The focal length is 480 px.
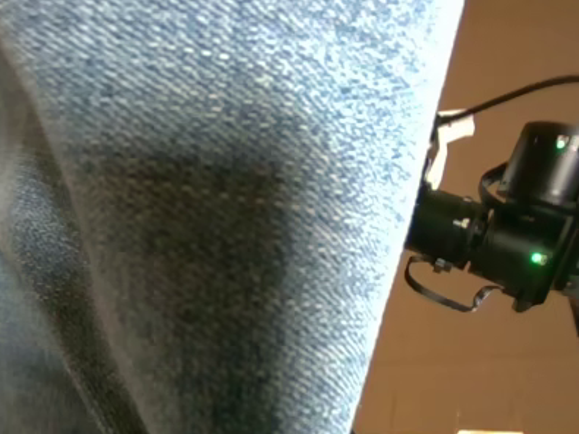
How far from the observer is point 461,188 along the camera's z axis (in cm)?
82.5

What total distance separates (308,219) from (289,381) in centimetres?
2.0

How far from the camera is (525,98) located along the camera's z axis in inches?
31.22

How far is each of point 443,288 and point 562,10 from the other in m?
0.47

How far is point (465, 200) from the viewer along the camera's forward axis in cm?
39.0

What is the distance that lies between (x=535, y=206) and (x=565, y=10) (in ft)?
1.82

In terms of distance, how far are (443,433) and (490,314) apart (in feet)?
0.77

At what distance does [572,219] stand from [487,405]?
598mm

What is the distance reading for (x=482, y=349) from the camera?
848 millimetres

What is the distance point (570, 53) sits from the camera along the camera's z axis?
77.3 cm

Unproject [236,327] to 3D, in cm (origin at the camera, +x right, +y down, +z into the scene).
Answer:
(-0.7, 1.4, 5.8)

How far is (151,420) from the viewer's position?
62 millimetres

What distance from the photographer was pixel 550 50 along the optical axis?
2.563 feet

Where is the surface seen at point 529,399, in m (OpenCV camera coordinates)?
(0.403, 0.309, 0.822)

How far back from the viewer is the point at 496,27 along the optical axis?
31.62 inches

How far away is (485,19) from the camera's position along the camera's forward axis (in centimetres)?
80.8

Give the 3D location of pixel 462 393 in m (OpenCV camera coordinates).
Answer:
(0.305, 0.315, 0.859)
